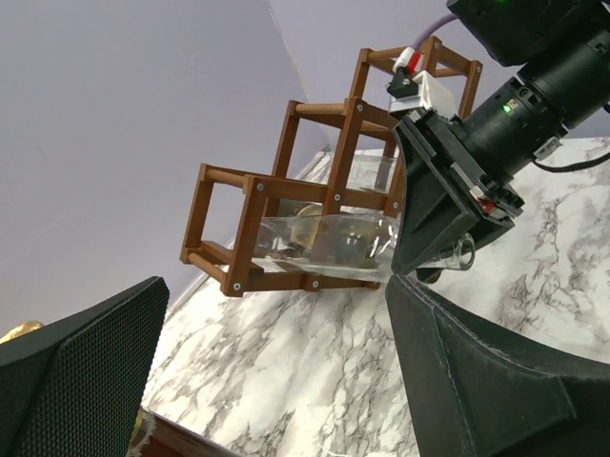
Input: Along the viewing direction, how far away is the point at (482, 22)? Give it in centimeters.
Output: Close to 26.2 cm.
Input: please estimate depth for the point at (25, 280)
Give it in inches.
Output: I'd estimate 22.3 in.
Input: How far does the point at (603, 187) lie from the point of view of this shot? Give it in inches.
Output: 20.9 in, roughly.
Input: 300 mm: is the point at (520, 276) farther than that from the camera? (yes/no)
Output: Yes.
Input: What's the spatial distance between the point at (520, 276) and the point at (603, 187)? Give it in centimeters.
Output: About 18.2 cm, straight-line.
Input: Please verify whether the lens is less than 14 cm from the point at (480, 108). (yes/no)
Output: No.
